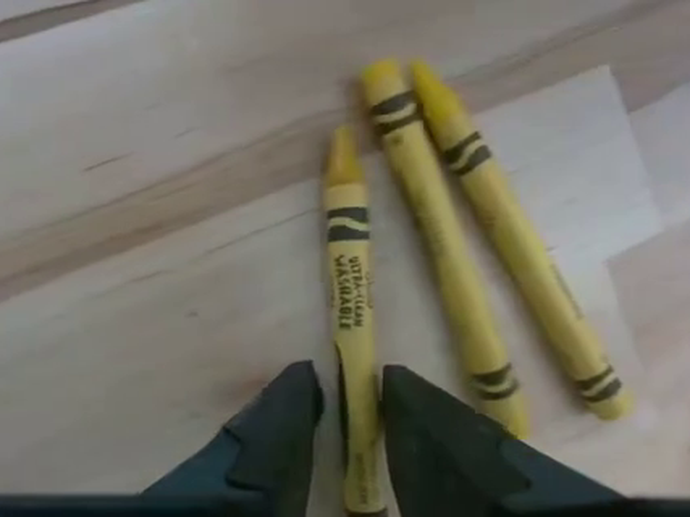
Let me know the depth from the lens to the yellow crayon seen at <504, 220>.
0.107 m
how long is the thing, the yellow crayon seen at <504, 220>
0.089 m
